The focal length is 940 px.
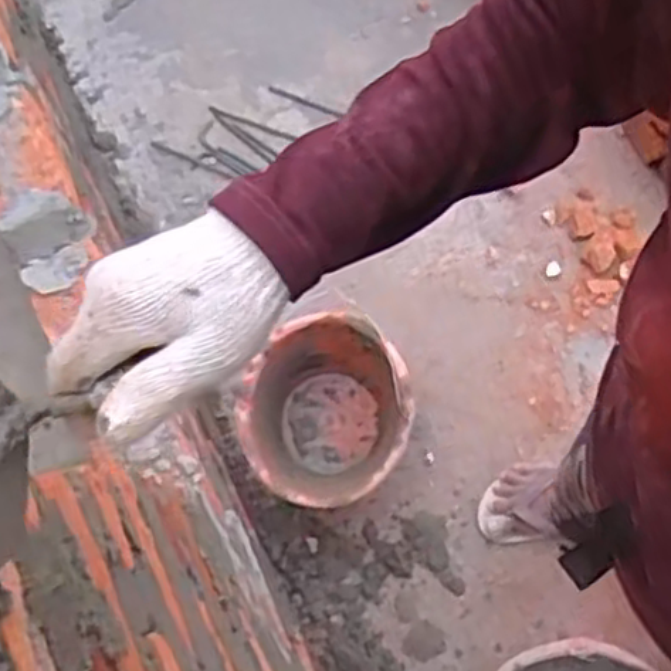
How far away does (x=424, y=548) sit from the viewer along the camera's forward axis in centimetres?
137.3

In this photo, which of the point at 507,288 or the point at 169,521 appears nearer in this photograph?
the point at 169,521

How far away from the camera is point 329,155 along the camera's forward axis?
466mm

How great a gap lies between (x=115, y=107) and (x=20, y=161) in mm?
331

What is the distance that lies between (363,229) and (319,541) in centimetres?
96.6

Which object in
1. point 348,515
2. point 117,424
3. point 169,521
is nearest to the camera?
point 117,424

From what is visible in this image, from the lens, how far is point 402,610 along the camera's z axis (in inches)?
53.35

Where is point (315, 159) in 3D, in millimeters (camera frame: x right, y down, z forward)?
(-10, -88, 469)

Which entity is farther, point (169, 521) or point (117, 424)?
point (169, 521)

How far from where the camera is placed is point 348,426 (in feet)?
4.65

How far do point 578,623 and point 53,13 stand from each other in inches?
49.94

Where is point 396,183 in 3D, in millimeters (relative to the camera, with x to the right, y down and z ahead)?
(30, -76, 468)

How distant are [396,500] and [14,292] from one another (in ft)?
2.30

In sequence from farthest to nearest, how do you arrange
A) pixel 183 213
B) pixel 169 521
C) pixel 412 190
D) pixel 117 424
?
pixel 183 213
pixel 169 521
pixel 412 190
pixel 117 424

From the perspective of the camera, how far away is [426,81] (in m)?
0.47

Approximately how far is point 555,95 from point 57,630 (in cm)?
39.6

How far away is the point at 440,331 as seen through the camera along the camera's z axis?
1.41 metres

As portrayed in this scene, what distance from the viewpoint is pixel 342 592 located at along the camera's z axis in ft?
4.47

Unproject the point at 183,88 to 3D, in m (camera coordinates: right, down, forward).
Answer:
(-0.247, -0.403, 1.541)

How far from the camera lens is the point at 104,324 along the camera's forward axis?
435mm

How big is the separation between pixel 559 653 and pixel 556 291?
1.732ft

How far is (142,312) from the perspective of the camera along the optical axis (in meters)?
0.43

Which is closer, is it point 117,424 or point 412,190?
point 117,424
